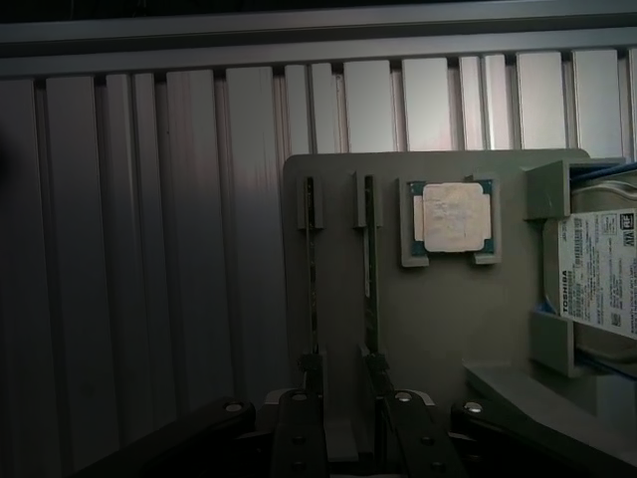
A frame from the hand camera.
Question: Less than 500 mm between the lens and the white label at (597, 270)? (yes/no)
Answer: yes

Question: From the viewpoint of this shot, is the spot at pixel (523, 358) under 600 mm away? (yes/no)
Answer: yes

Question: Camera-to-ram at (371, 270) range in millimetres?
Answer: The estimated depth of the ram at (371, 270) from the camera is 238 mm.

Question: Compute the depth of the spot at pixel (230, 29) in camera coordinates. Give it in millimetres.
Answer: From where the picture was taken, the spot at pixel (230, 29) is about 263 mm away.

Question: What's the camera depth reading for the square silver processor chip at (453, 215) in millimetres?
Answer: The square silver processor chip at (453, 215) appears at a camera distance of 244 mm.

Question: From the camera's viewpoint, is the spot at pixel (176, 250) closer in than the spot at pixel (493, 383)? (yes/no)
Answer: no

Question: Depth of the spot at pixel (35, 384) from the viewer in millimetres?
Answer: In camera coordinates, the spot at pixel (35, 384) has a depth of 260 mm.

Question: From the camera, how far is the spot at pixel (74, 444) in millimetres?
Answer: The spot at pixel (74, 444) has a depth from the camera of 261 mm.

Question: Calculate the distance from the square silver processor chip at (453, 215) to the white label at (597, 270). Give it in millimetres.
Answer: The white label at (597, 270) lies at a distance from the square silver processor chip at (453, 215) of about 81 mm.

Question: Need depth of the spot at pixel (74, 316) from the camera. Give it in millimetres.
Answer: The camera depth at the spot at pixel (74, 316) is 261 mm.

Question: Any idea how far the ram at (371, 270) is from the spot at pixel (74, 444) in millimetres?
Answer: The distance of the ram at (371, 270) from the spot at pixel (74, 444) is about 231 mm.

